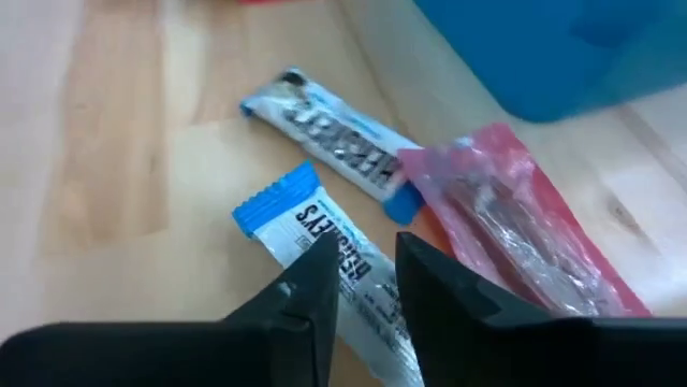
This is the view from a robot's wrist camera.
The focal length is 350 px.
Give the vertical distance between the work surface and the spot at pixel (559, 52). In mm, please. 40
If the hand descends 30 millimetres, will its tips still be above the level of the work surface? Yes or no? No.
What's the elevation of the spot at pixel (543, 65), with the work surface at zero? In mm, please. 32
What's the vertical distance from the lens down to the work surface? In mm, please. 117
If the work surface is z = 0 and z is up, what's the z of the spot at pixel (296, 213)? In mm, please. 19
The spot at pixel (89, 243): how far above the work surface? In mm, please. 0
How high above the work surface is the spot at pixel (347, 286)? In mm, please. 16
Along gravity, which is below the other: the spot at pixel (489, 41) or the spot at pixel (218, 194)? spot at pixel (218, 194)
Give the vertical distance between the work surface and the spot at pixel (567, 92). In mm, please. 20
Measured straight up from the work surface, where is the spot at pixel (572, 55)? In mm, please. 40
